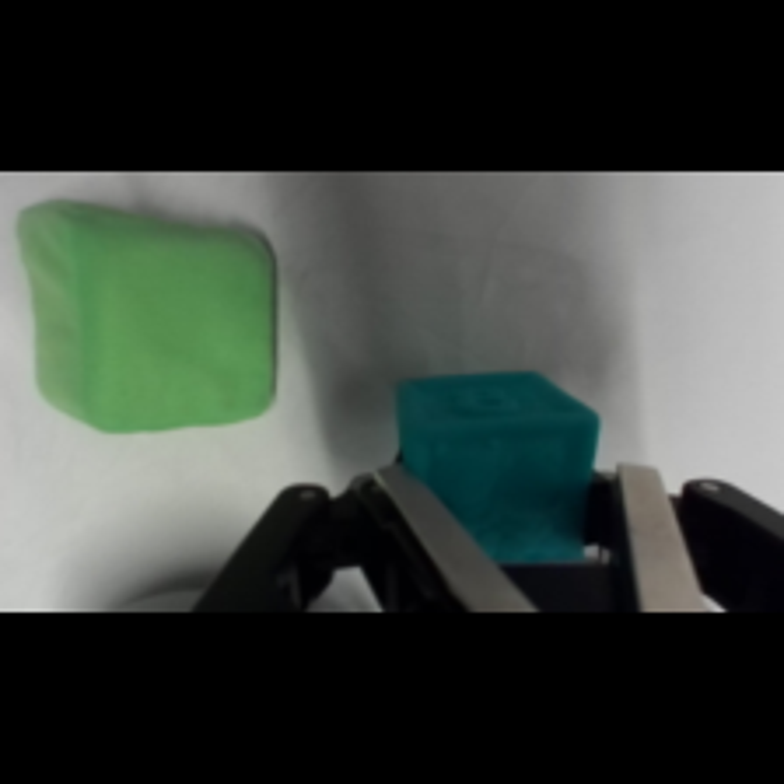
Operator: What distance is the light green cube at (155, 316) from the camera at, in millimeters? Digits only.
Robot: 142
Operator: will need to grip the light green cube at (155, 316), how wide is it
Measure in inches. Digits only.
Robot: 3.5
